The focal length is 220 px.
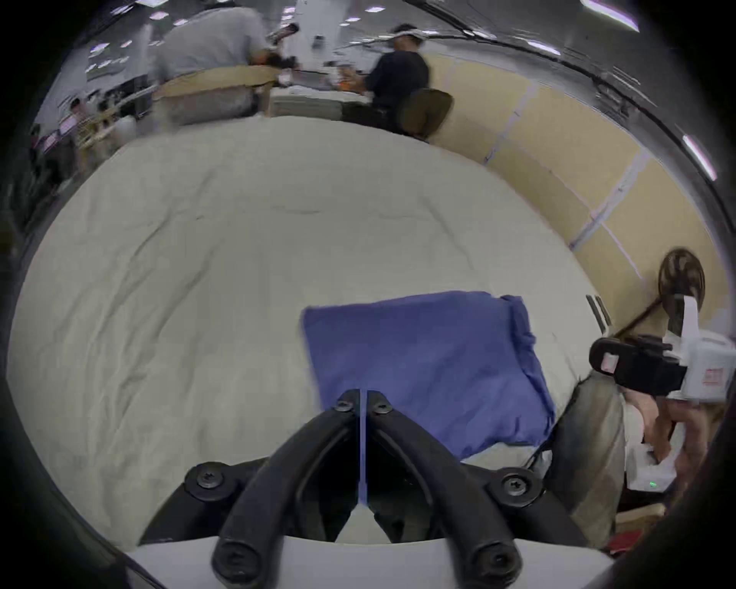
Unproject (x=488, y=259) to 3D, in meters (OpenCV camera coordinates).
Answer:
(0.238, -0.071, 0.386)

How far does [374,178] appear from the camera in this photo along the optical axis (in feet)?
1.44

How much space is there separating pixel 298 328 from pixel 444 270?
0.23 m

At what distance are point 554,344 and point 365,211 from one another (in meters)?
0.44

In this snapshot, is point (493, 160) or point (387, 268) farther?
point (493, 160)

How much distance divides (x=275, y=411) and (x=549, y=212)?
175.3 centimetres

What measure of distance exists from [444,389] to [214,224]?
0.34 metres

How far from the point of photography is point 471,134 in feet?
4.87

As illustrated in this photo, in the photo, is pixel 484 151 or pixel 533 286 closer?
pixel 533 286

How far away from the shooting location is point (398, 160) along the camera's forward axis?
564mm

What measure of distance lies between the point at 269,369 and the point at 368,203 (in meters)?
0.31

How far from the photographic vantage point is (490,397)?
0.18 m

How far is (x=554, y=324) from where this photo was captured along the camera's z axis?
348mm

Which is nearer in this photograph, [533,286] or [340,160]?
[533,286]

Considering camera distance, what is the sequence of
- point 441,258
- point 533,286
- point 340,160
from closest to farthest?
point 441,258 < point 533,286 < point 340,160

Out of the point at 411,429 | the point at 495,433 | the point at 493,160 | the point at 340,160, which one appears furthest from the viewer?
the point at 493,160

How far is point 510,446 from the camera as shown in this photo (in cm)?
18.5

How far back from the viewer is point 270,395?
0.16 m

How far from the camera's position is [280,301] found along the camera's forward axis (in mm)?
216

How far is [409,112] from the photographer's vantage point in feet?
3.33

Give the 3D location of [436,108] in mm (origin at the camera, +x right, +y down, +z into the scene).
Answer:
(431, -1187, 1002)

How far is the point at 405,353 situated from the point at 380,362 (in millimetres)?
27

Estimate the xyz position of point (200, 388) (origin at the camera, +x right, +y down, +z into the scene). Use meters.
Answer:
(-0.147, 0.081, 0.143)
